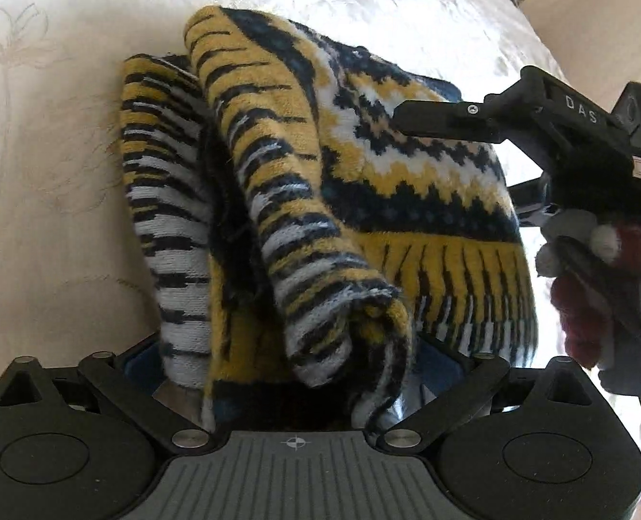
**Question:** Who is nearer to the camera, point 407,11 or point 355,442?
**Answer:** point 355,442

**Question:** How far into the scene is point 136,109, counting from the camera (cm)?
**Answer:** 11.8

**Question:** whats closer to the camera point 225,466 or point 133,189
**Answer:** point 225,466

